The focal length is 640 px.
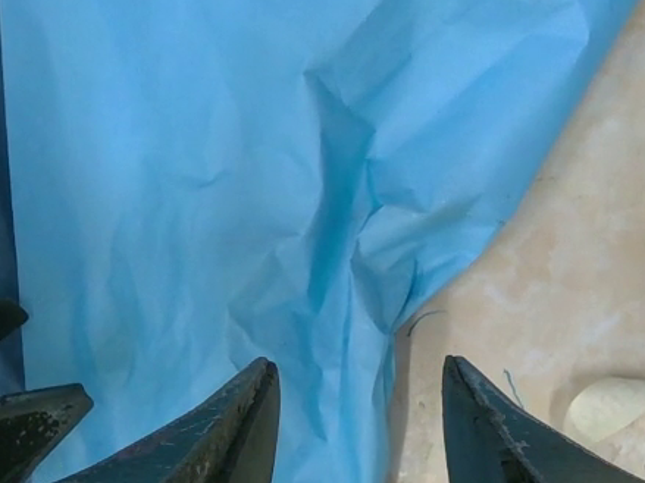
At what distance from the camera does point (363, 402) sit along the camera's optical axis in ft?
0.867

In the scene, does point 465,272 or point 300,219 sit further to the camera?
point 465,272

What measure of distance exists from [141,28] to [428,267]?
164mm

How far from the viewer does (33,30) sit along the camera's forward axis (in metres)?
0.308

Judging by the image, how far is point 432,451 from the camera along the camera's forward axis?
0.283 m

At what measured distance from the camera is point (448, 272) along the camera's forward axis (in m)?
0.279

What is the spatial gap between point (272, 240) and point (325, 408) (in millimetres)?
79

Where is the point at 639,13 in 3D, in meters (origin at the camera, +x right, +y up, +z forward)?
(0.146, 0.104, 0.285)

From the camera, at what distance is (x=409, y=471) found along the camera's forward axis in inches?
11.24

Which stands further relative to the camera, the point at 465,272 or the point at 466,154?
the point at 465,272

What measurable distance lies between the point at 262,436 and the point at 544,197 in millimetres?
207

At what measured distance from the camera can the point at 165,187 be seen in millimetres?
290

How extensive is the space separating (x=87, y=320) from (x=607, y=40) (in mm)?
257

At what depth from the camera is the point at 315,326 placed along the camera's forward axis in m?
0.280

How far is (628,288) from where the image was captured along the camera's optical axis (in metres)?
0.269

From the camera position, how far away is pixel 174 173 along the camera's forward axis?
288 mm

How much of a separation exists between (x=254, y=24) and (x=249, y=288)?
10.9 centimetres

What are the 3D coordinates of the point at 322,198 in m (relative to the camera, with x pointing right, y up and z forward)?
(0.001, 0.017, 0.263)

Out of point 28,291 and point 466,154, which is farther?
point 28,291

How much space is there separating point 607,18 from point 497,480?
22.0 centimetres

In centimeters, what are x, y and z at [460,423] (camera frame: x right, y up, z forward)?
(2.6, -3.5, 11.7)
